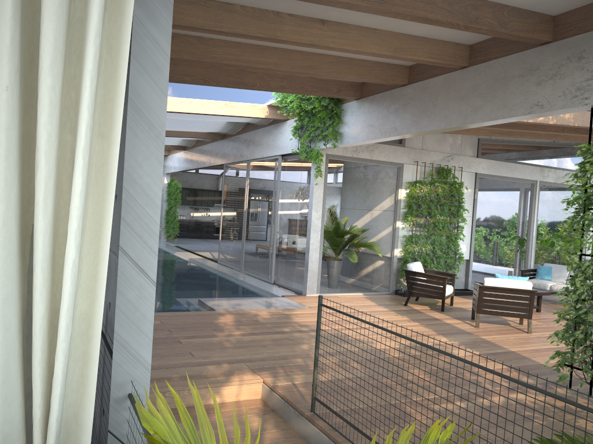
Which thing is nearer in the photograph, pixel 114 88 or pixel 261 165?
pixel 114 88

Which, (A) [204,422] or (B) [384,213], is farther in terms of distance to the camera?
(B) [384,213]

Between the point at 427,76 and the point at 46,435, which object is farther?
the point at 427,76

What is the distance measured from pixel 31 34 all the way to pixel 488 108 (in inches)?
205

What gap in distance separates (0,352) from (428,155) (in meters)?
9.88

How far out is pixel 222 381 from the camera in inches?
179

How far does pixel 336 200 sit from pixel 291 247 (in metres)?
1.40

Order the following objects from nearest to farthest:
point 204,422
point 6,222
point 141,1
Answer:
point 204,422
point 6,222
point 141,1

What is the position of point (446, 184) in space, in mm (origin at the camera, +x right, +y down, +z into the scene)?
(3110, -776, 10670)

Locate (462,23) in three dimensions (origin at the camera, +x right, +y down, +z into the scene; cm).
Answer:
(149, -178, 460)

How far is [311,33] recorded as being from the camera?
5185 mm

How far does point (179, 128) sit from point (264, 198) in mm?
3066

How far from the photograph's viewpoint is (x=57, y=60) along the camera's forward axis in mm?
1544

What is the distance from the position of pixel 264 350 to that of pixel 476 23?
3908 millimetres

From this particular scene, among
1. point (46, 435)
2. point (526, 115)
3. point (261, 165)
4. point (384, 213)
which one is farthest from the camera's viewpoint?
point (261, 165)

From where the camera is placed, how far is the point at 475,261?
37.4 feet

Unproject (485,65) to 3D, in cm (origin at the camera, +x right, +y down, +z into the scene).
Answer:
(216, -180, 587)

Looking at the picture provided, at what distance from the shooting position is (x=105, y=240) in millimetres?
1685

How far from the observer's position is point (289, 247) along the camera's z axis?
34.1 ft

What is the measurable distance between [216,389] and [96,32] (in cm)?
355

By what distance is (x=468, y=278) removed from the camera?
11278 mm

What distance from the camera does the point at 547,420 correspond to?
13.6 ft

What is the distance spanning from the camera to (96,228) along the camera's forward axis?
1.71 metres
